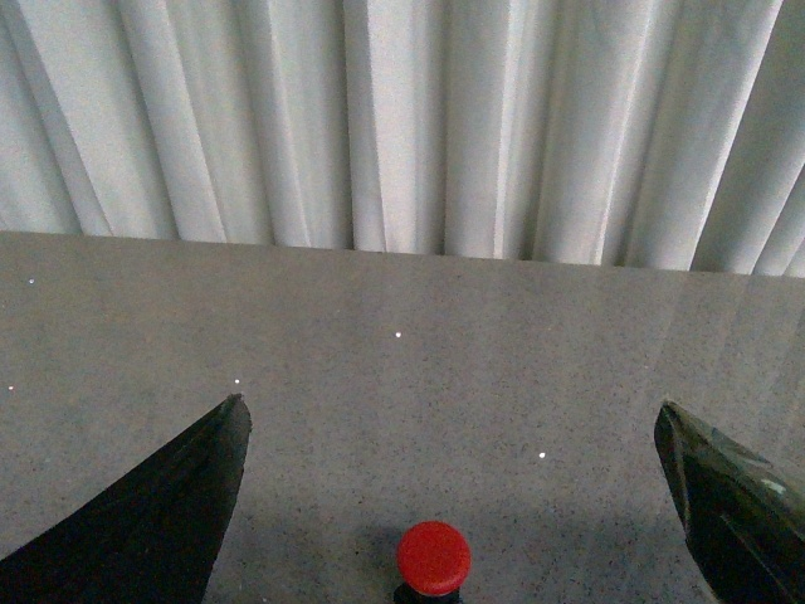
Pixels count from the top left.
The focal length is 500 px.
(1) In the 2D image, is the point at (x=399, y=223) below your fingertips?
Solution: No.
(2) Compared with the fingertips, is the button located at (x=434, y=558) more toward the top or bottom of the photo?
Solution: The button located at (x=434, y=558) is closer to the bottom edge than the fingertips.
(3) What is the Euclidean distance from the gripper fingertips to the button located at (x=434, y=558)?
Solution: I'd put it at 7.2 inches.
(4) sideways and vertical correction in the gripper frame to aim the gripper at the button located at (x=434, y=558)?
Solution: It's 0.3 inches right and 6.5 inches down.
